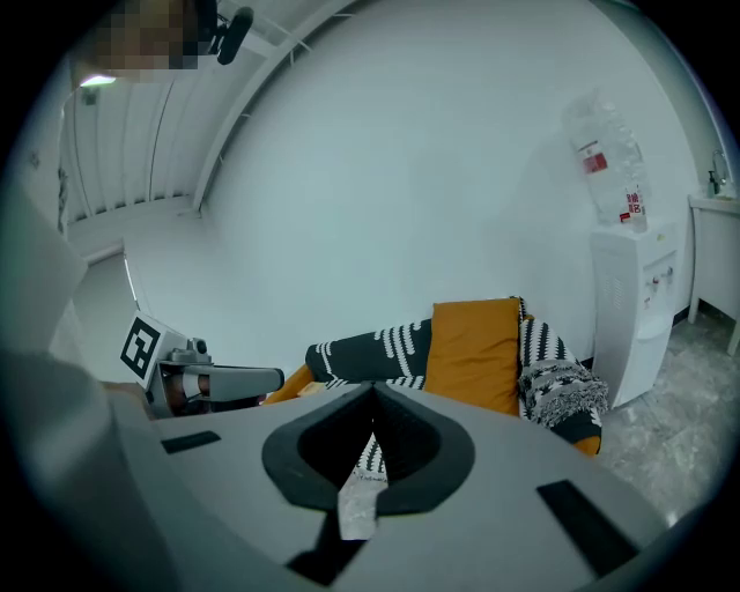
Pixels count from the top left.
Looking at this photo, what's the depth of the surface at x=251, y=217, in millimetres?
1244

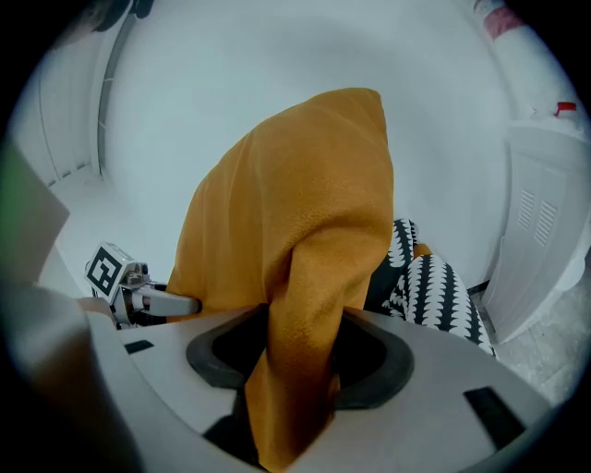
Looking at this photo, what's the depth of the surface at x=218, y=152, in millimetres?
452

